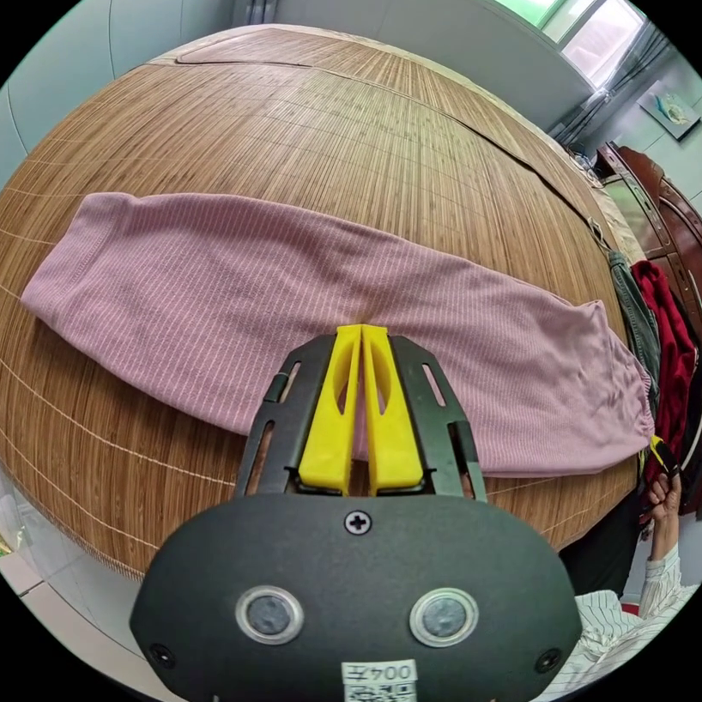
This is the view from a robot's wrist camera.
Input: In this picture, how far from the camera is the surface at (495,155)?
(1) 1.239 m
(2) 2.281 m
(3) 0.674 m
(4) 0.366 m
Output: 4
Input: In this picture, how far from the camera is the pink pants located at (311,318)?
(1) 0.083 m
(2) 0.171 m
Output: 2
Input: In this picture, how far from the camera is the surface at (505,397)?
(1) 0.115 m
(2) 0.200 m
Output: 2
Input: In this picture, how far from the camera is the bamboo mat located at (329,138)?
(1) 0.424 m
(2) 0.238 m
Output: 2
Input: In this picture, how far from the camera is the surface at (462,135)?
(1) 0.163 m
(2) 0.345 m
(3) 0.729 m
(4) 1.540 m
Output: 2
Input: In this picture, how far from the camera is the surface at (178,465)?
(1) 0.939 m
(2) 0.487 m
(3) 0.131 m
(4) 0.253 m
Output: 3
